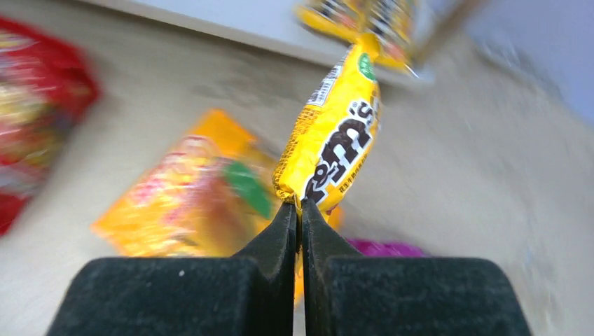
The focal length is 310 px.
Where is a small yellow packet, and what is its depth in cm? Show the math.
Position in the image: (335, 17)
Endpoints: (302, 21), (365, 21)
Apparent size = 365 - 302 = 63 px
True size ≈ 6.1 cm
Distance = focal length × true size / apparent size = 310 × 6.1 / 63 = 30.0 cm
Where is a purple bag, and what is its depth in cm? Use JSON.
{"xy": [387, 248], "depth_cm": 28.3}
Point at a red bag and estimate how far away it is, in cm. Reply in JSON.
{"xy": [48, 87], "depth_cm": 23.5}
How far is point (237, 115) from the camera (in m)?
0.33
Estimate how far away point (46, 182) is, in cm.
26.6
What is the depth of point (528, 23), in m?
0.43
